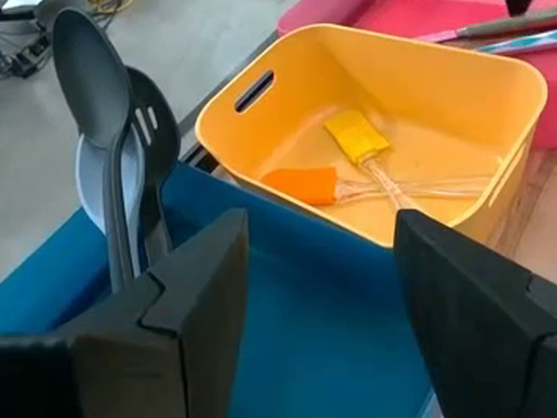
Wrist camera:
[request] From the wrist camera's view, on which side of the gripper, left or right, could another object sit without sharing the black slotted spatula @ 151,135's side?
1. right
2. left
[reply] 1
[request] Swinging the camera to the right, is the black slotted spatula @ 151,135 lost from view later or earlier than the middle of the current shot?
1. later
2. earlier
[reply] 2
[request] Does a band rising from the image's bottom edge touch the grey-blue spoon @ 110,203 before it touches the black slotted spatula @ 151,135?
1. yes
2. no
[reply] 1
